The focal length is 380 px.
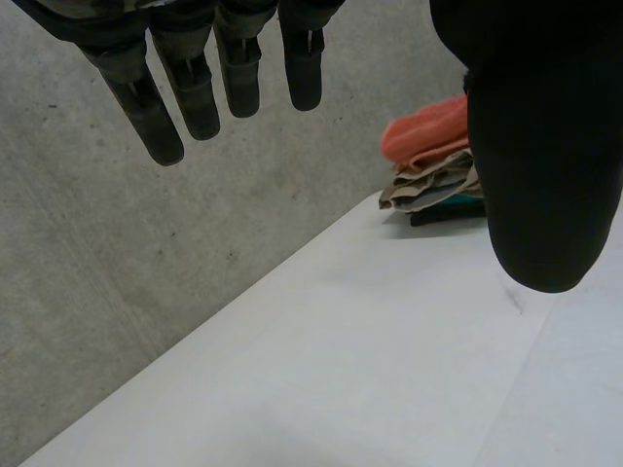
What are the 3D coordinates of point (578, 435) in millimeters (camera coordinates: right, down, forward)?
(170, 127, 242)

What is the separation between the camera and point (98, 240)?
1.984 feet

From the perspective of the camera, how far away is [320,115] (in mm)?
911

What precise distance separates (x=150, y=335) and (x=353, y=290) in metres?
0.361

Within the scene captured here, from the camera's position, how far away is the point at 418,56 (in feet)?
3.826

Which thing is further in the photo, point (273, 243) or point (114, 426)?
point (273, 243)

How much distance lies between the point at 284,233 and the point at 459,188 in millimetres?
397

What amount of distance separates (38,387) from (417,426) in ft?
1.787

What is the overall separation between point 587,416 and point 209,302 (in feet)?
1.969

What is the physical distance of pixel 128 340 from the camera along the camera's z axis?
2.058 feet

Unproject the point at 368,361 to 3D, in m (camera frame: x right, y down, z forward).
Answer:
(0.058, 0.130, 0.397)

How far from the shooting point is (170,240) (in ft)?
2.221

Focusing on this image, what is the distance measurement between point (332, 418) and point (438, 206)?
0.394 metres

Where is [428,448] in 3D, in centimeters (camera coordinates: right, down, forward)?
(8.6, 15.6, 28.0)

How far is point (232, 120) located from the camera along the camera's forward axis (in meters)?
0.761

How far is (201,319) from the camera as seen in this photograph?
2.322 ft

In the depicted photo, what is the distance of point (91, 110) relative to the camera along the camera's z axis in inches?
23.81

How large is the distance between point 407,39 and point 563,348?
3.521 feet

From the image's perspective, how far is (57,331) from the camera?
566 millimetres

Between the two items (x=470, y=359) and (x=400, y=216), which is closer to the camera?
(x=470, y=359)

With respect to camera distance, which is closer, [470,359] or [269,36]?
[470,359]

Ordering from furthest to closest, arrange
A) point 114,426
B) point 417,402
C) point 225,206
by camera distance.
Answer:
1. point 225,206
2. point 114,426
3. point 417,402

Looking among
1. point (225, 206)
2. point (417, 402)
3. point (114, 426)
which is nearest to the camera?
point (417, 402)
